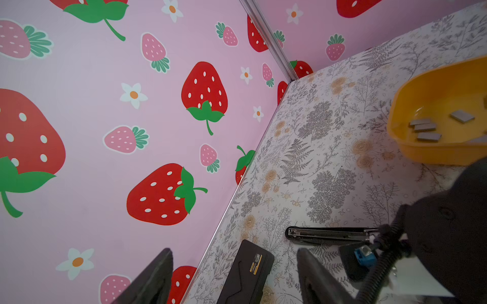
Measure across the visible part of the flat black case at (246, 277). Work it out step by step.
Physical size ~ 8.8 cm
Opposite edges: (229, 271), (264, 285)
Size in the image = sqrt((264 - 229)**2 + (285 - 271)**2) = 38 px
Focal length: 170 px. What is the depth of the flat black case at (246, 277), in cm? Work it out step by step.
Depth = focal length * physical size / size in the image = 170 * 8.8 / 38 = 39.4 cm
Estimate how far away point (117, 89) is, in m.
0.432
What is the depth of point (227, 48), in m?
0.625
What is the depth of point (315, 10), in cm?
59.2
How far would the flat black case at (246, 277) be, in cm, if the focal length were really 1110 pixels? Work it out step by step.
Depth = focal length * physical size / size in the image = 1110 * 8.8 / 38 = 257.1 cm
